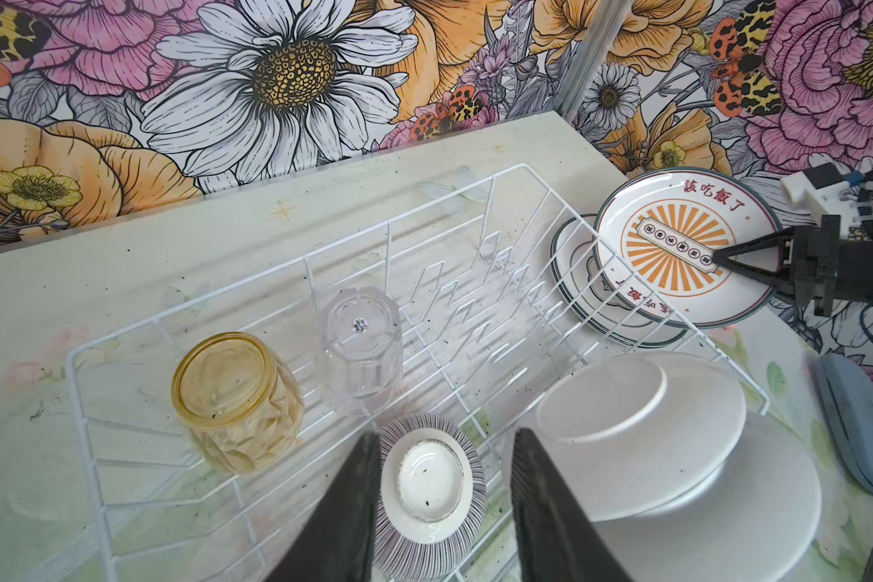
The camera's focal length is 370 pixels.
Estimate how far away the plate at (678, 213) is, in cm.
44.9
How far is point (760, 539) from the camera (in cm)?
20.7
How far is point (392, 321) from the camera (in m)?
0.303
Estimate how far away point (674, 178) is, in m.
0.482
